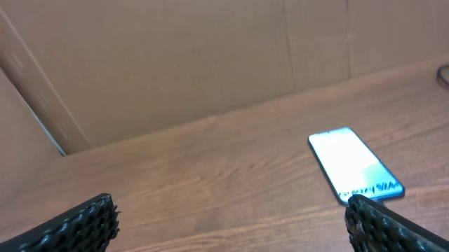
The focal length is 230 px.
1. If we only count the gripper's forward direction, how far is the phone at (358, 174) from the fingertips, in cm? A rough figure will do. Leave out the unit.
18
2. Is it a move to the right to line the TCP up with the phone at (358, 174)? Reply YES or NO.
YES
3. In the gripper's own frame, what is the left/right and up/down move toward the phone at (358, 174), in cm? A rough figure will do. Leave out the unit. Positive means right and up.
(18, -12)
